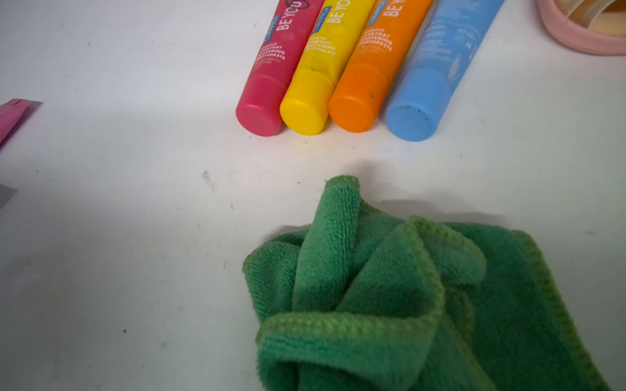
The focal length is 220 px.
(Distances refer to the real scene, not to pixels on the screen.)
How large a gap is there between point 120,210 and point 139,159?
3.1cm

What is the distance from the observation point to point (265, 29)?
149 mm

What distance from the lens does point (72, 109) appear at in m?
0.159

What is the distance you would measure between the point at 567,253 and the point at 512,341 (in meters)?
0.047

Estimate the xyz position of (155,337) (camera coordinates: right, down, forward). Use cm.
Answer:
(-8.1, 6.8, 11.3)

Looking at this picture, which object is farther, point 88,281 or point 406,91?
point 88,281

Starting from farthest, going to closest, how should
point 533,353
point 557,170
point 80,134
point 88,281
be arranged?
point 80,134 → point 88,281 → point 557,170 → point 533,353

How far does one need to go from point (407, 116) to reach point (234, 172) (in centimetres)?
9.4

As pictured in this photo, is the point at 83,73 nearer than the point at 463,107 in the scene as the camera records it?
No

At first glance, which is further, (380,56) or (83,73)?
(83,73)

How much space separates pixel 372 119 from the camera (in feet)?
0.362

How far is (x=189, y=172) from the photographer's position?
128mm

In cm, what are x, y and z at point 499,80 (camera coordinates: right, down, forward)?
(9.7, -5.6, 11.4)

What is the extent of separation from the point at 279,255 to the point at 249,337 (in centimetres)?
4.6

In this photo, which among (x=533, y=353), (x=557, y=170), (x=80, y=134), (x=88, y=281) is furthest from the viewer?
(x=80, y=134)

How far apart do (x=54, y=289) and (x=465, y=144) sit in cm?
24.1

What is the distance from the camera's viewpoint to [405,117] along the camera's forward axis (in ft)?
0.345

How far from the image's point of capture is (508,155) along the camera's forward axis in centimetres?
10.3

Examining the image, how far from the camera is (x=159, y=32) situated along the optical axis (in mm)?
170

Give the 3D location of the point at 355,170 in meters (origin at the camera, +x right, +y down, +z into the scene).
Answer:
(0.022, -0.012, 0.114)

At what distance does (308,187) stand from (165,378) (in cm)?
11.4

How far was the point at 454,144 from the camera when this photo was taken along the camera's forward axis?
0.109 m

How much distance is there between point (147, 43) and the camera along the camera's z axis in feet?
0.555
